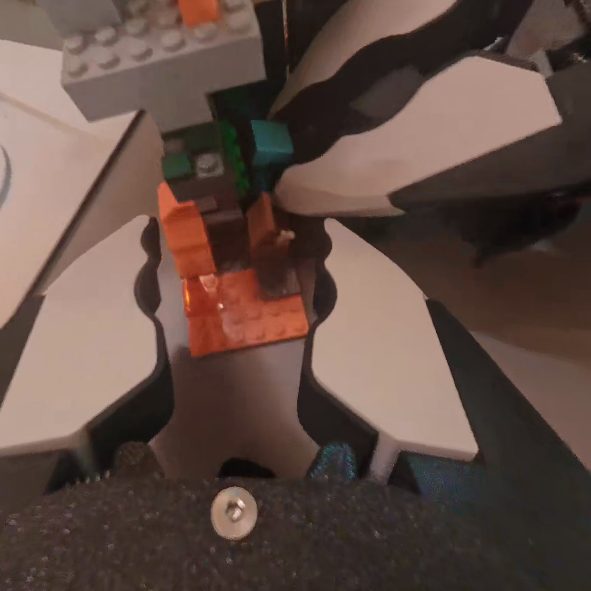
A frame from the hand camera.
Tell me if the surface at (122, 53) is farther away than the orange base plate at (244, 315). No.
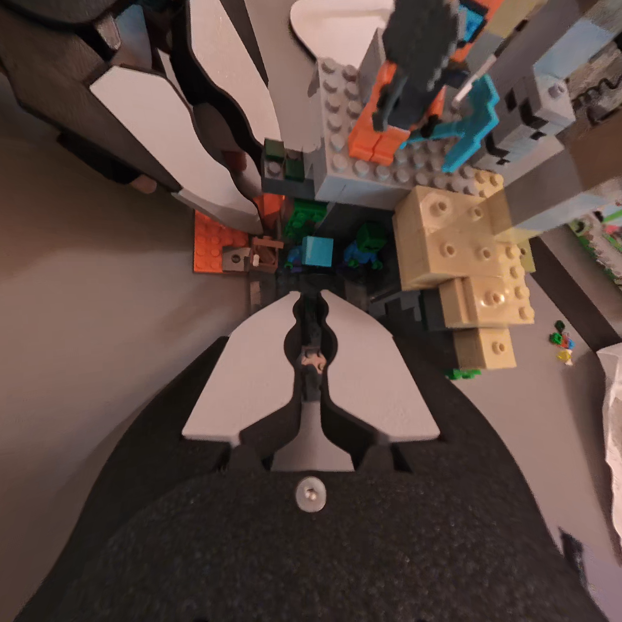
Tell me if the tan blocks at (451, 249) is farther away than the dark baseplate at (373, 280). No.
